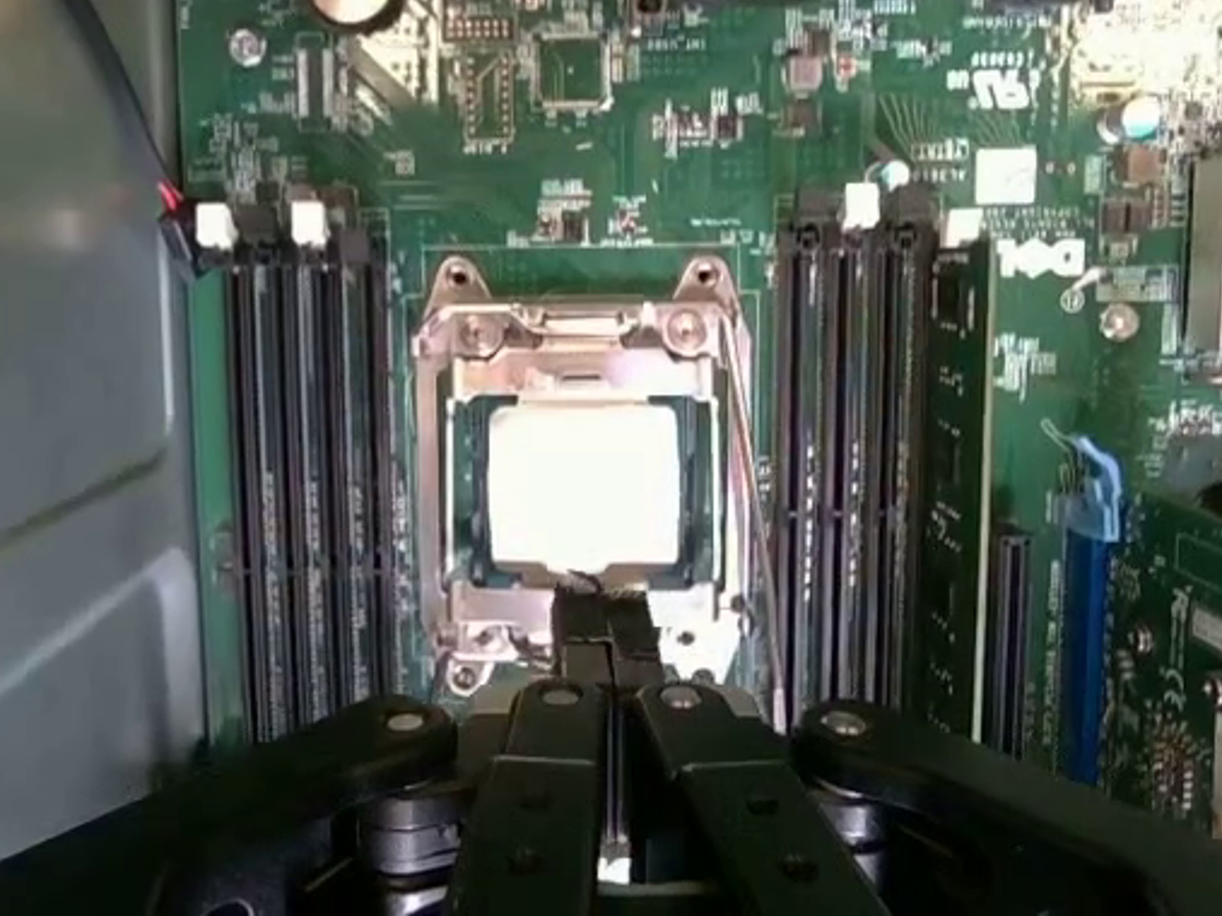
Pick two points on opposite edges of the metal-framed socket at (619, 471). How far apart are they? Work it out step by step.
Real size ≈ 7.7 cm
Edges: (417, 479), (755, 466)
Apparent size = √((755 − 417)² + (479 − 466)²) = 338 px
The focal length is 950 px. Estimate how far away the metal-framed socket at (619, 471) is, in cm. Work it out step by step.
Depth = focal length × real size / apparent size = 950 × 7.7 / 338 = 21.6 cm
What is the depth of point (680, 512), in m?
0.213
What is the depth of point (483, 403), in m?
0.213
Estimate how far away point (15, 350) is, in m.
0.154
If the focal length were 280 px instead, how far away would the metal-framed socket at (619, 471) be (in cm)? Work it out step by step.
Depth = focal length × real size / apparent size = 280 × 7.7 / 338 = 6.4 cm
